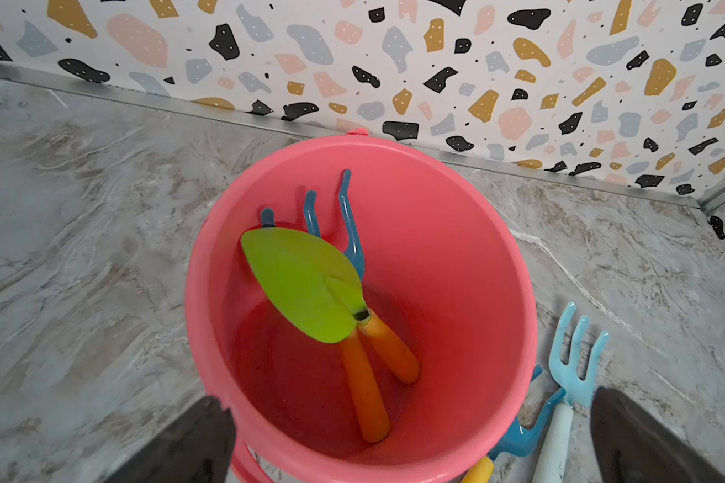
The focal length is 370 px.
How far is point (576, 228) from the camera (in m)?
0.565
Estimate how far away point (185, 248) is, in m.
0.368
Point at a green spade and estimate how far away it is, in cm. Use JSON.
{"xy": [301, 280], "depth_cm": 25.0}
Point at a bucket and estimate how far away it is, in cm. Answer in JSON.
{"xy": [467, 224], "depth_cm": 29.1}
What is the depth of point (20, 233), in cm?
33.0
